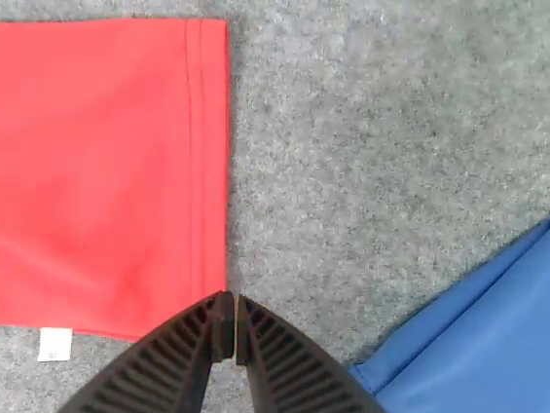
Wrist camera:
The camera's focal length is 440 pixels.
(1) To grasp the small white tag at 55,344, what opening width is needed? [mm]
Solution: 16 millimetres
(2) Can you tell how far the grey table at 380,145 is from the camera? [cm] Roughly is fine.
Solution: I'd say 23 centimetres.
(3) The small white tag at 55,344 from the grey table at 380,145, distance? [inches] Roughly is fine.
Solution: Close to 8 inches.
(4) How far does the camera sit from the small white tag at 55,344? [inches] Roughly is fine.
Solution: That's 9 inches.
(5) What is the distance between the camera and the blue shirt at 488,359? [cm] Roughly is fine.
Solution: Around 24 centimetres.
